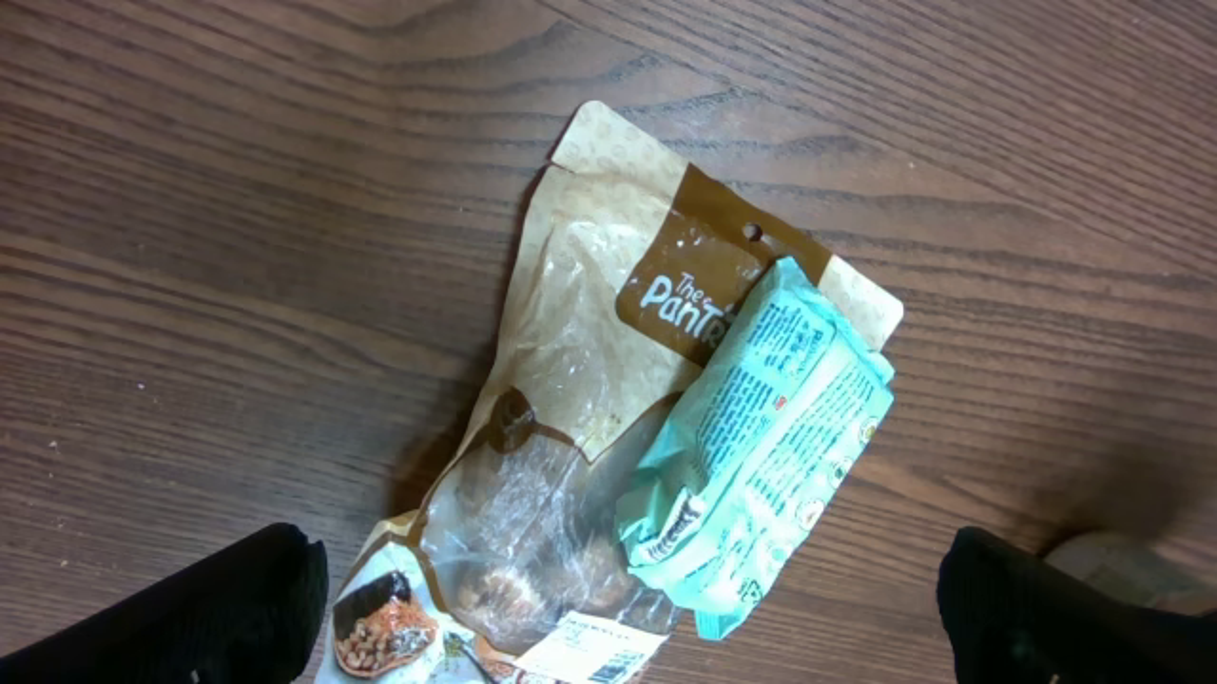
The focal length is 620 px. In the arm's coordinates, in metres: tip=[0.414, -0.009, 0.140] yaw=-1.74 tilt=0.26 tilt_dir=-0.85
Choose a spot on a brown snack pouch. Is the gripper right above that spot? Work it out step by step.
Brown snack pouch: pixel (649, 247)
Going straight down, the gripper lands at: (550, 356)
Error right in the picture ≈ 0.036 m
Error up in the picture ≈ 0.035 m
Picture right, in the arm's axes = (cos(yaw), sin(yaw)) = (cos(-1.74), sin(-1.74)) = (-0.168, -0.986)
Picture up, in the arm's axes = (-sin(yaw), cos(yaw)) = (0.986, -0.168)
Move = error right × picture right + error up × picture up = 0.036 × (-0.168, -0.986) + 0.035 × (0.986, -0.168) = (0.028, -0.041) m
Goal = tip + move = (0.414, -0.009) + (0.028, -0.041) = (0.442, -0.050) m
Length of the move = √(0.028² + (-0.041)²) = 0.050 m
Lined up (within 0.02 m)? 0.050 ≥ 0.02, so no
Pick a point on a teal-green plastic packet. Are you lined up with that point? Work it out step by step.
Teal-green plastic packet: pixel (753, 453)
Going straight down, the gripper lands at: (550, 356)
Error right in the picture ≈ 0.069 m
Error up in the picture ≈ -0.034 m
Picture right, in the arm's axes = (cos(yaw), sin(yaw)) = (cos(-1.74), sin(-1.74)) = (-0.168, -0.986)
Picture up, in the arm's axes = (-sin(yaw), cos(yaw)) = (0.986, -0.168)
Move = error right × picture right + error up × picture up = 0.069 × (-0.168, -0.986) + (-0.034) × (0.986, -0.168) = (-0.045, -0.062) m
Goal = tip + move = (0.414, -0.009) + (-0.045, -0.062) = (0.369, -0.071) m
Length of the move = √((-0.045)² + (-0.062)²) = 0.077 m
Lined up (within 0.02 m)? 0.077 ≥ 0.02, so no
